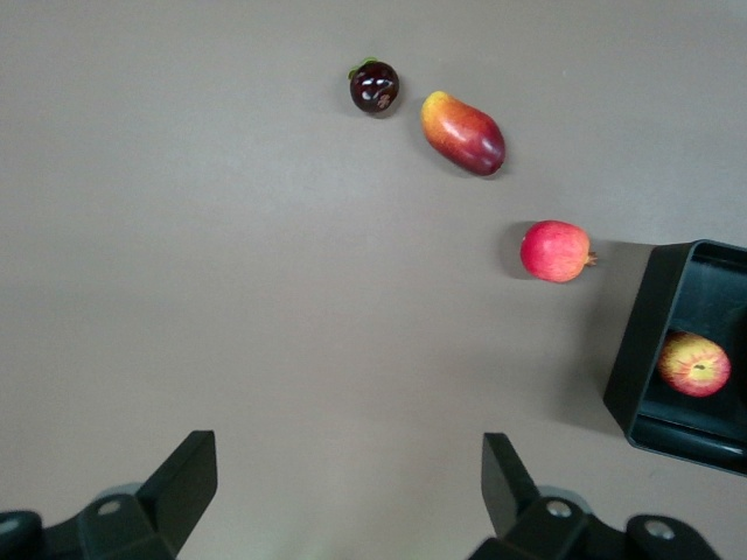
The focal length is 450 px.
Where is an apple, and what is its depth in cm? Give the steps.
Pixel: (693, 364)
Opposite edges: (684, 394), (704, 337)
Apparent span = √((704 - 684)² + (394 - 337)²) = 60 px
Real span ≈ 7.0 cm
Depth = focal length × real span / apparent span = 450 × 7.0 / 60 = 52.5 cm
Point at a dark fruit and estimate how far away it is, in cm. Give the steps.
Pixel: (375, 81)
Opposite edges: (353, 101), (394, 70)
Apparent span = √((394 - 353)² + (101 - 70)²) = 51 px
Real span ≈ 6.1 cm
Depth = focal length × real span / apparent span = 450 × 6.1 / 51 = 53.8 cm
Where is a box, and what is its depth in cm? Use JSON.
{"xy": [693, 285], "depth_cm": 57.1}
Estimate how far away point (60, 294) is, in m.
0.676
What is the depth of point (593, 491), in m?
0.622
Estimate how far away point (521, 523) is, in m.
0.101
